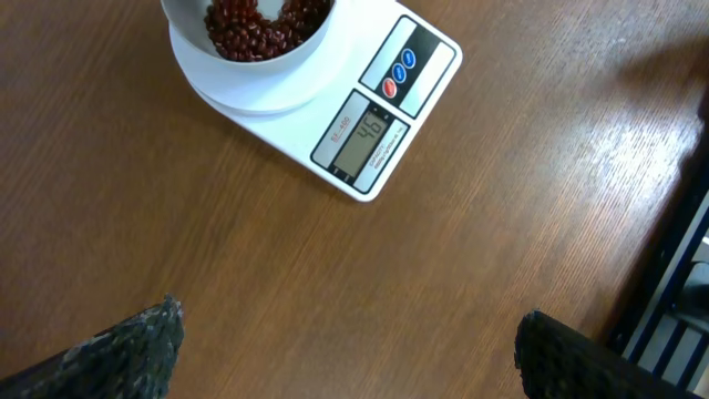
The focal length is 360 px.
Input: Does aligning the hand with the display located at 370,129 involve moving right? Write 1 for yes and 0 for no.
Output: 1
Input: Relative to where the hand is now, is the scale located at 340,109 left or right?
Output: Left, no doubt.
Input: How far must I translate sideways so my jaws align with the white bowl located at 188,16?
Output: Something like 11.9 cm left.
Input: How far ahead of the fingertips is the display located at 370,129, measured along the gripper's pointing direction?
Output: 21.6 cm along the approach axis.
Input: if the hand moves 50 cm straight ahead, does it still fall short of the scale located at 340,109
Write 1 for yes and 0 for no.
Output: 0
